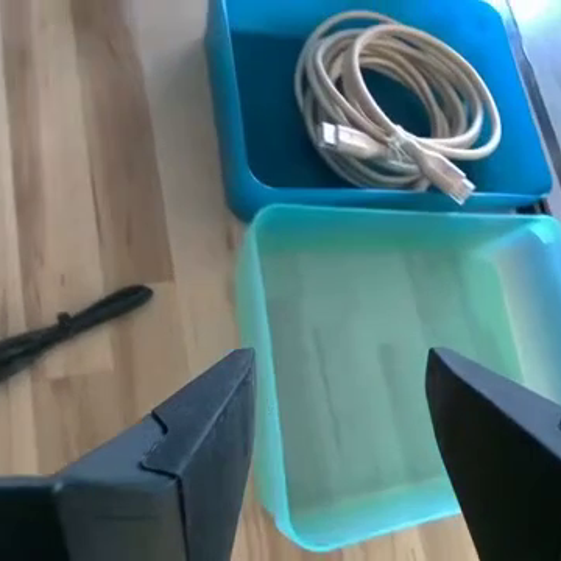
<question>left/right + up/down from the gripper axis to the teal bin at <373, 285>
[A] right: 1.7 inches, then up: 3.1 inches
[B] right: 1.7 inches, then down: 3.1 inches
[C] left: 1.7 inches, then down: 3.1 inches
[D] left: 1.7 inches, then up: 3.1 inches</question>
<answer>B</answer>
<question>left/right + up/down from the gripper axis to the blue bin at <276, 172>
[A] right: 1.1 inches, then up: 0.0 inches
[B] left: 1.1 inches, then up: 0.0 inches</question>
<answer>B</answer>
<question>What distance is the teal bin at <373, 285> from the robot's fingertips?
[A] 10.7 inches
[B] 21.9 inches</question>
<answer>A</answer>
